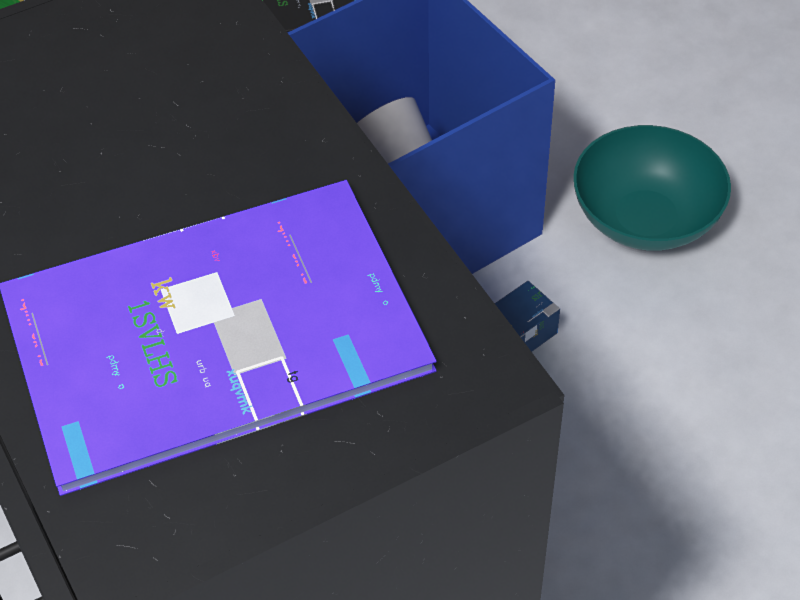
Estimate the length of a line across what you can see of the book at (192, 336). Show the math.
Real span ≈ 21.1 cm
Endpoints: (29, 390), (390, 271)
Span in pixels = √((390 − 29)² + (390 − 271)²) = 380 px
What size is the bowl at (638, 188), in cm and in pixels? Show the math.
Real span ≈ 15.8 cm
Endpoints: (574, 188), (730, 188)
Span in pixels = 730 − 574 = 156 px
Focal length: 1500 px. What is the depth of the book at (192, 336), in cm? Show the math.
Distance = focal length × real span ÷ span in pixels = 1500 × 21.1 ÷ 380 = 83.3 cm
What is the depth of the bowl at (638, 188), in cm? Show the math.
Distance = focal length × real span ÷ span in pixels = 1500 × 15.8 ÷ 156 = 151.9 cm
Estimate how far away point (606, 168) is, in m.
1.583
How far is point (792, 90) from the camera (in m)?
1.678
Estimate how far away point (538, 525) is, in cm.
91.1
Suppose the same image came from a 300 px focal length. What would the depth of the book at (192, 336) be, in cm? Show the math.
Distance = focal length × real span ÷ span in pixels = 300 × 21.1 ÷ 380 = 16.7 cm
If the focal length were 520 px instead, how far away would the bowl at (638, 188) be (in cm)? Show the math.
Distance = focal length × real span ÷ span in pixels = 520 × 15.8 ÷ 156 = 52.7 cm
